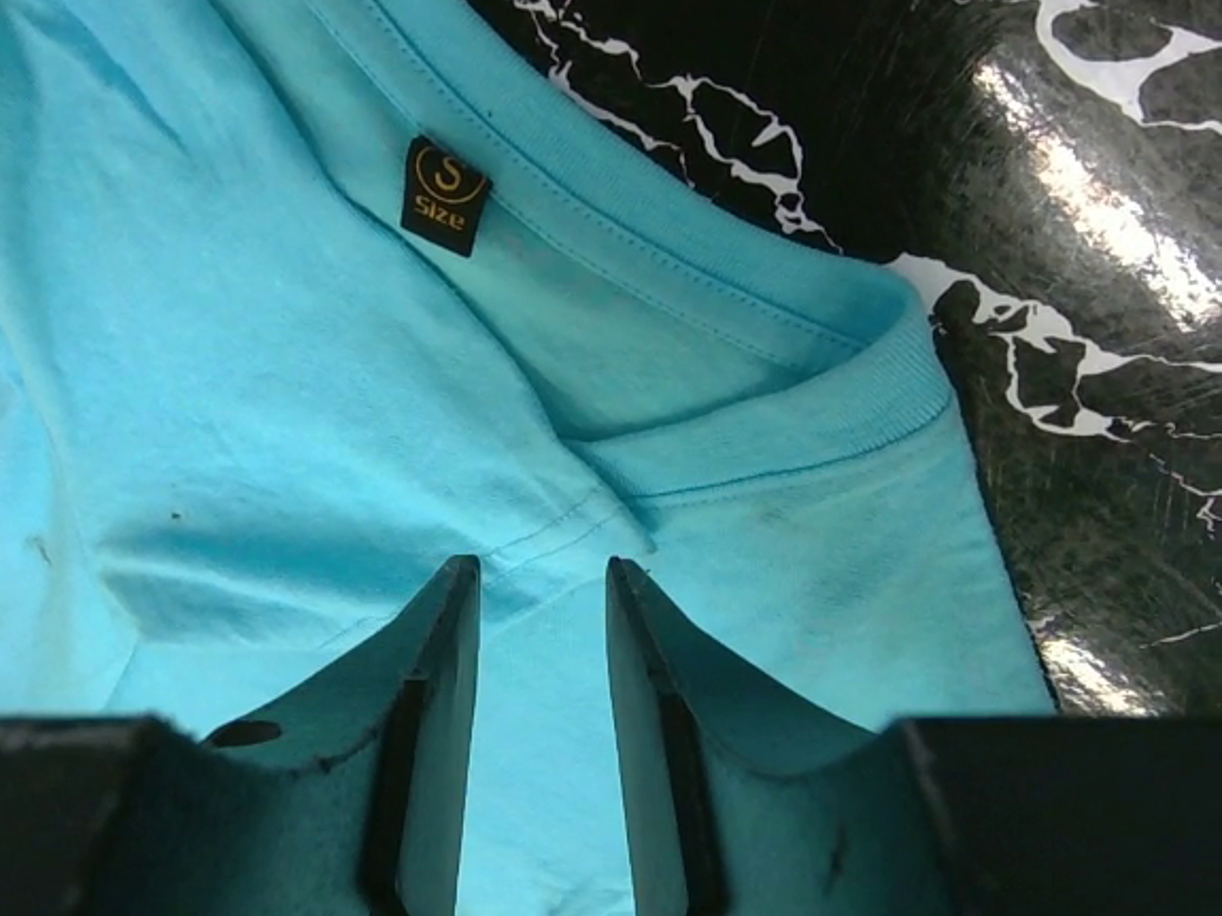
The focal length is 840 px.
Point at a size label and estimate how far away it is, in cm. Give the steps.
Pixel: (445, 190)
Opposite edges: (429, 239), (452, 155)
Size in the image = sqrt((452 - 429)^2 + (239 - 155)^2) = 87 px
True size ≈ 1.5 cm
Depth = focal length * true size / size in the image = 840 * 1.5 / 87 = 14.5 cm
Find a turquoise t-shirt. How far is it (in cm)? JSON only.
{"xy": [205, 409], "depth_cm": 20.7}
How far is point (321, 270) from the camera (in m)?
0.170
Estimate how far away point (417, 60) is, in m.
0.144
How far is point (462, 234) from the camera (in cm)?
15.1
